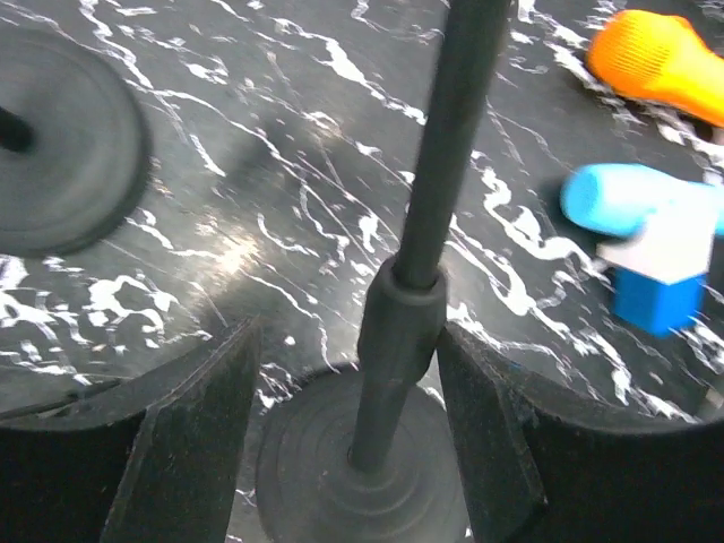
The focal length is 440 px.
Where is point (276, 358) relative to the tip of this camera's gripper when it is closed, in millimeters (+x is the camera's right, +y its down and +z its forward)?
(-43, 30, 110)

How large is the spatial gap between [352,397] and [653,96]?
278mm

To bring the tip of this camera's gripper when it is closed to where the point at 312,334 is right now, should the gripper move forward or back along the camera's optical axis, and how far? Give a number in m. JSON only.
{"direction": "forward", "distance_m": 0.116}

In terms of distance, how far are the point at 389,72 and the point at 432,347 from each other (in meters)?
0.209

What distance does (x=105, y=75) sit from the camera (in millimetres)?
239

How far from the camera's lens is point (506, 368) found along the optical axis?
101mm

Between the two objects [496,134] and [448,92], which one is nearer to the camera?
[448,92]

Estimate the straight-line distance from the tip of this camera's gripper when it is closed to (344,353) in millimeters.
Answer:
123

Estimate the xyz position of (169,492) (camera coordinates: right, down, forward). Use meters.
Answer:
(-0.032, 0.038, 0.077)

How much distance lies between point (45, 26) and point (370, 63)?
0.593ft

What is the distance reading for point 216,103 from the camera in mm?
255

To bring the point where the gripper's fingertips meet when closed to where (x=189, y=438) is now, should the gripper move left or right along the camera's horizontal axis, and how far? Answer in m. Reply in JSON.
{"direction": "left", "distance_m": 0.030}

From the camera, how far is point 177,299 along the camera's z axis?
0.248m

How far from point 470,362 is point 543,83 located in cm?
27.2

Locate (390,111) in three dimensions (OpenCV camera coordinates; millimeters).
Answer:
(24, -103, 280)

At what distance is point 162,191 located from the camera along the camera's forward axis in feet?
0.811

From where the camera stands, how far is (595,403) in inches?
3.21

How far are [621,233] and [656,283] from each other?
38 millimetres

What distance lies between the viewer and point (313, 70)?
0.269 meters

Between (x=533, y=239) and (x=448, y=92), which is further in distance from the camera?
(x=533, y=239)

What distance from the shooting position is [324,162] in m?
0.269

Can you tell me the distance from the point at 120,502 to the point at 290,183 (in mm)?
219

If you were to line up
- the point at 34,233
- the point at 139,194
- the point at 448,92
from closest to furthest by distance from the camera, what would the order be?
the point at 448,92
the point at 34,233
the point at 139,194

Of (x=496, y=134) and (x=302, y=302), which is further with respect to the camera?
(x=496, y=134)

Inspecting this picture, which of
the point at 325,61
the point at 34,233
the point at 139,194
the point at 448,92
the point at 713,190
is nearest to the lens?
the point at 448,92

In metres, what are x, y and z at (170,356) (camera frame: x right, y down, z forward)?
(-0.102, 0.046, 0.246)

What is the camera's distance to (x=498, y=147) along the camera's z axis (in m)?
0.297
